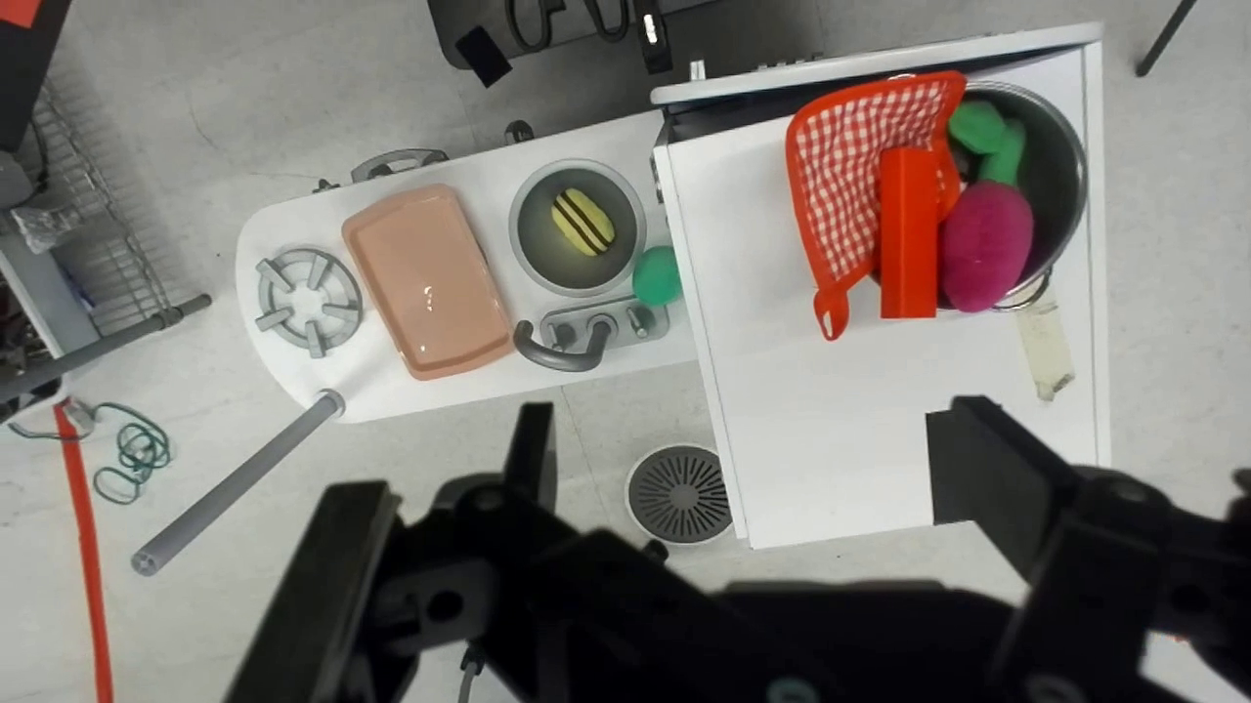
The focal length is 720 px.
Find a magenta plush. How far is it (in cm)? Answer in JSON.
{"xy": [987, 245], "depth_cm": 37.4}
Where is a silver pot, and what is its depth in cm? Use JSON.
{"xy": [1076, 195], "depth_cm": 37.7}
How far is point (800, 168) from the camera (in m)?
0.368
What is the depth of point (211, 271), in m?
1.428
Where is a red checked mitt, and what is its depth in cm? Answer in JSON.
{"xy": [849, 177], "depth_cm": 38.8}
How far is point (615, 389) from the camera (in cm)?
140.5
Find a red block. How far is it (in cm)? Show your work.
Position in the image: (908, 234)
Endpoints: (911, 148), (911, 318)
Span in pixels = 318 - 148 = 170 px
Actual span ≈ 9.1 cm
Depth = focal length * actual span / span in pixels = 720 * 9.1 / 170 = 38.5 cm
